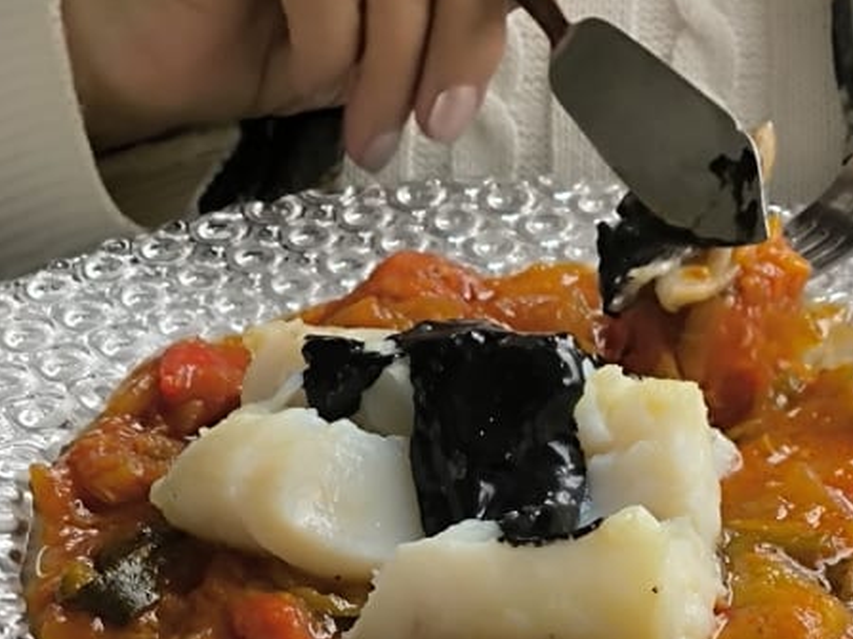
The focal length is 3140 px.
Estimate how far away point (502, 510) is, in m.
0.621
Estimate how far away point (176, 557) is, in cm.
64.9
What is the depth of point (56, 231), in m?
0.813
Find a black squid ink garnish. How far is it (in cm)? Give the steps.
Position in the image: (497, 430)
Endpoints: (457, 323), (540, 540)
Apparent size = sqrt((540 - 457)^2 + (540 - 323)^2) = 232 px
Real size: about 4.7 cm
Depth = focal length * real size / apparent size = 3140 * 4.7 / 232 = 63.6 cm
